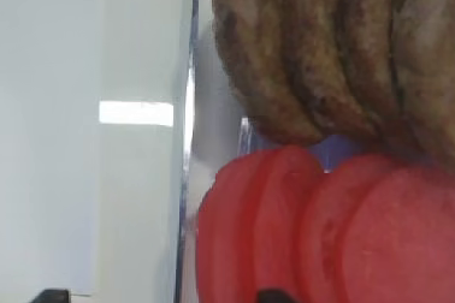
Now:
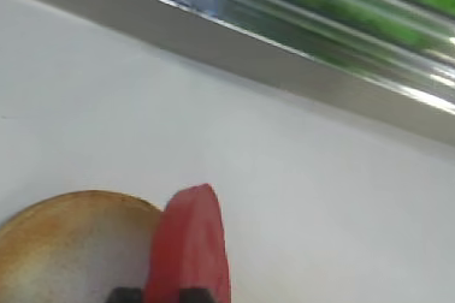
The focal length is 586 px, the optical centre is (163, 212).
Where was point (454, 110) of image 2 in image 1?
out of view
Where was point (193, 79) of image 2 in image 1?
out of view
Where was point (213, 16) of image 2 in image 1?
out of view
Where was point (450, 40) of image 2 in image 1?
out of view
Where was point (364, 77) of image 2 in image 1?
out of view
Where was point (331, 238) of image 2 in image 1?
out of view
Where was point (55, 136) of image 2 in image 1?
out of view
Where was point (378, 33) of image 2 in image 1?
out of view
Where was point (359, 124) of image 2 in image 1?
out of view
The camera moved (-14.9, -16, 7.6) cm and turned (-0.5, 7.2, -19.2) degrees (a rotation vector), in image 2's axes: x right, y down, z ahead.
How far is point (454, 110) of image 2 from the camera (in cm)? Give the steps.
In image 1: out of view, so can't triangulate
Depth ≈ 20.1 cm
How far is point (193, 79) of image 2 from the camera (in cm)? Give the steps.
In image 1: out of view, so can't triangulate
Depth ≈ 21.9 cm
